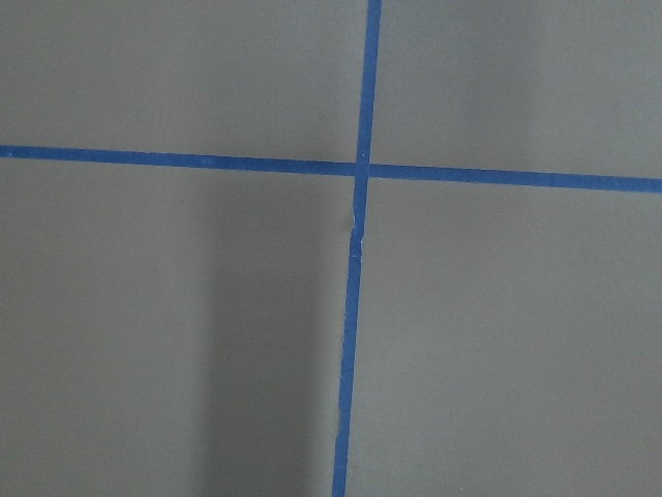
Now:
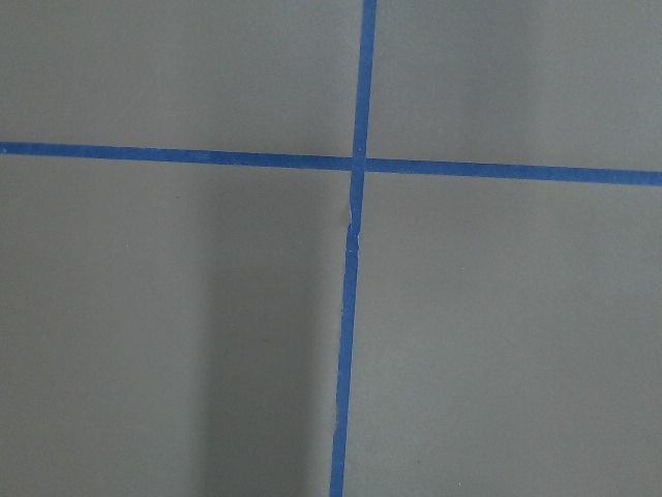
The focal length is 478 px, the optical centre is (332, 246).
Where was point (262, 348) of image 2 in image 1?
[265, 352]
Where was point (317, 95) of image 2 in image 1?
[321, 101]
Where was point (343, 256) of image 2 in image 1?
[347, 261]
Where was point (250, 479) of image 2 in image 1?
[253, 483]
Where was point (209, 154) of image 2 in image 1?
[213, 159]
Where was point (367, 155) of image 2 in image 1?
[371, 161]
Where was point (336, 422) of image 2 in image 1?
[339, 427]
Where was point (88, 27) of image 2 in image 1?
[93, 32]
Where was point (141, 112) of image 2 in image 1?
[145, 117]
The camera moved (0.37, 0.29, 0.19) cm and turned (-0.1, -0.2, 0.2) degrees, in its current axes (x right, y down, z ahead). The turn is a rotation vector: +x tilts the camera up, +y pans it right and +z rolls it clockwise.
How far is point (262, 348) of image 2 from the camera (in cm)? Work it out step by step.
Same point in image 1: (265, 352)
Lens distortion: small
Without the rotation = (265, 352) rotated by (0.1, 0.2, -0.2) degrees = (267, 351)
Parallax in x = 267 - 262 = 5 px, too small to triangulate
Estimated depth ≈ 37.7 cm
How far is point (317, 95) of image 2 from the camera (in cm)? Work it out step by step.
Same point in image 1: (321, 101)
Lens distortion: small
Without the rotation = (321, 101) rotated by (0.1, 0.2, -0.2) degrees = (322, 100)
Parallax in x = 322 - 317 = 5 px, too small to triangulate
Estimated depth ≈ 36.6 cm
